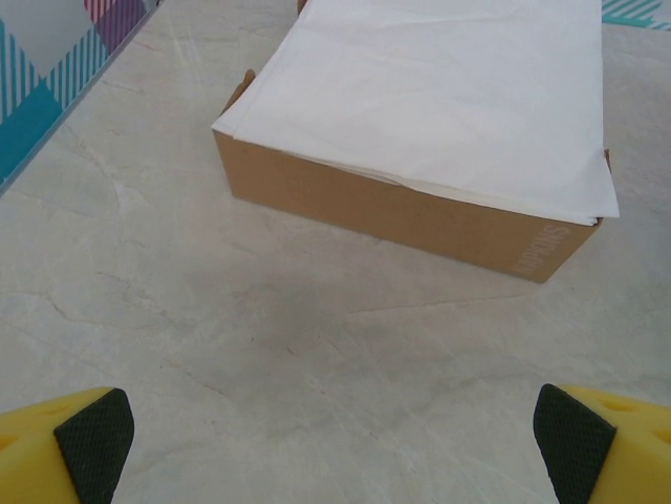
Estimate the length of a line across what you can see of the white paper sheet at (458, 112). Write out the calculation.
Real size ≈ 20.8 cm
Opposite edges: (228, 112), (602, 112)
Apparent size = 602 − 228 = 374 px
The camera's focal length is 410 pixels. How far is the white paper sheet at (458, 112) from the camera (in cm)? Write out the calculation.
Depth = focal length × real size / apparent size = 410 × 20.8 / 374 = 22.8 cm
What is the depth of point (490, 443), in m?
0.198
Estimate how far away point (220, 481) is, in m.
0.191
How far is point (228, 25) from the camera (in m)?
0.381
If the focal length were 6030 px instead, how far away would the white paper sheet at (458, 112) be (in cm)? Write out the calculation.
Depth = focal length × real size / apparent size = 6030 × 20.8 / 374 = 335.4 cm
